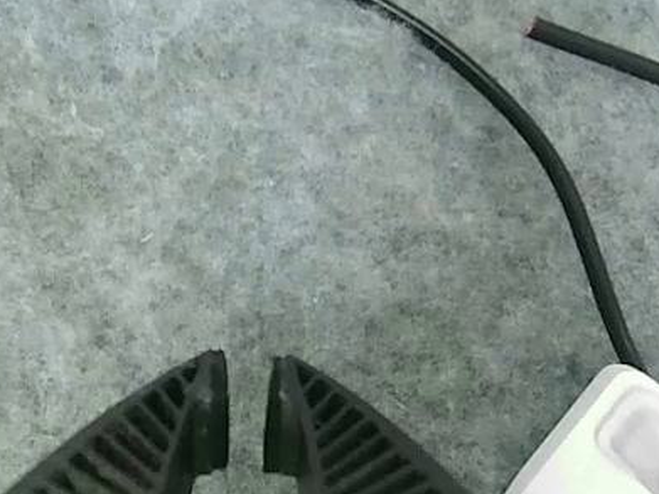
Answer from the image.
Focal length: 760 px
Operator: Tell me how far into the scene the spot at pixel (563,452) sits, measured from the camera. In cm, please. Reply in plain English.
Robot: The spot at pixel (563,452) lies at roughly 15.9 centimetres from the camera.
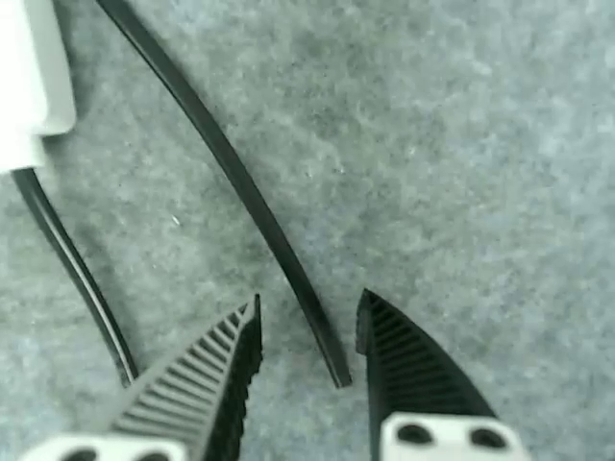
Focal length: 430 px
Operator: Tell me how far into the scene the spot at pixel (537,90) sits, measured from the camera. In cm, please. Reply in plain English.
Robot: The spot at pixel (537,90) lies at roughly 12.3 centimetres from the camera.
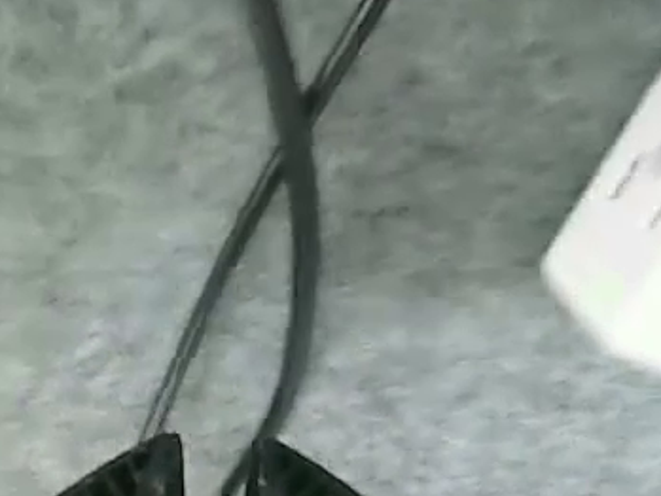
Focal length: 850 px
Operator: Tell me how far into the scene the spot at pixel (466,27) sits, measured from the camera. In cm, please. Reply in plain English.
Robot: The spot at pixel (466,27) lies at roughly 13.5 centimetres from the camera.
